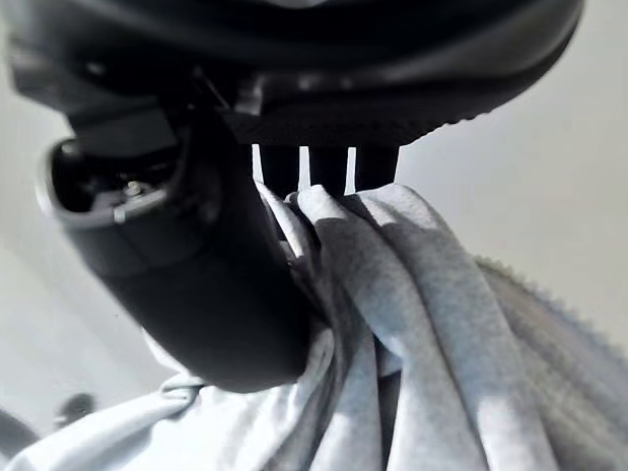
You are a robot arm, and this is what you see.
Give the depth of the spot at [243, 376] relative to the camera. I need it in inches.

Its depth is about 3 inches.

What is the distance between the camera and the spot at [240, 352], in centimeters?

Around 7 centimeters.

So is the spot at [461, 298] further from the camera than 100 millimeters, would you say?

no

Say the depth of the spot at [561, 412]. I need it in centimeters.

I'd say 7 centimeters.

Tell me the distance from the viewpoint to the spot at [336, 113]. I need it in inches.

It's roughly 3 inches from the lens.

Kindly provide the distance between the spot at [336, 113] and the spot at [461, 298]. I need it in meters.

They're about 0.06 meters apart.

